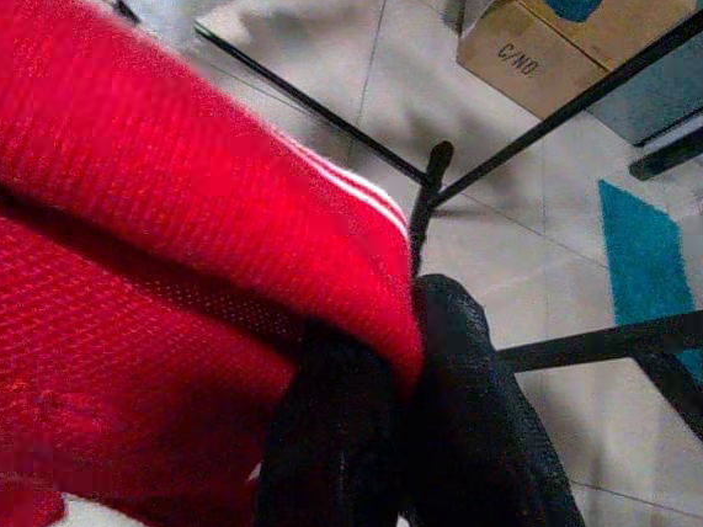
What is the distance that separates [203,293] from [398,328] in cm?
2.7

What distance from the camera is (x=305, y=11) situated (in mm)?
1040

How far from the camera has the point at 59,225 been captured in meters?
0.060

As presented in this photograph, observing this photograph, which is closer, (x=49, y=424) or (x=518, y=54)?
(x=49, y=424)

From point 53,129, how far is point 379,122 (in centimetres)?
101.8

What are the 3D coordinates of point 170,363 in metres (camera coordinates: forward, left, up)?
(0.072, 0.026, -0.014)

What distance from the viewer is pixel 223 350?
74 millimetres

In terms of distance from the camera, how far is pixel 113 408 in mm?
73

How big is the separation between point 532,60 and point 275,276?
4.128 feet

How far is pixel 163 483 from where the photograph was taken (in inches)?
3.37

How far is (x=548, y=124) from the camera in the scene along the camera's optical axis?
0.740 metres

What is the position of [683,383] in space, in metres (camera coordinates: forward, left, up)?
(0.445, -0.294, -0.106)

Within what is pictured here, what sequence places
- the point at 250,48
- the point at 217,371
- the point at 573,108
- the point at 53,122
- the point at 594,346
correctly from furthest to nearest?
the point at 250,48, the point at 573,108, the point at 594,346, the point at 217,371, the point at 53,122

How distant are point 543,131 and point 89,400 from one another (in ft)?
2.574

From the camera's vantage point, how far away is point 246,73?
93.6cm

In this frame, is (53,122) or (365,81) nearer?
(53,122)

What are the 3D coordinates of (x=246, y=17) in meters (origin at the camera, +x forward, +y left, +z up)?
(0.968, 0.207, 0.485)

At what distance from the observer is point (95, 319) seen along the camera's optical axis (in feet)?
0.213

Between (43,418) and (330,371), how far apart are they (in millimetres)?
41

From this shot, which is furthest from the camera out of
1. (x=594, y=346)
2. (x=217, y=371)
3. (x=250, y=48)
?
(x=250, y=48)

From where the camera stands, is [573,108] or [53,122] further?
[573,108]

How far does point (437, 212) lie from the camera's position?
1.017m

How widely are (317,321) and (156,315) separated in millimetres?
22
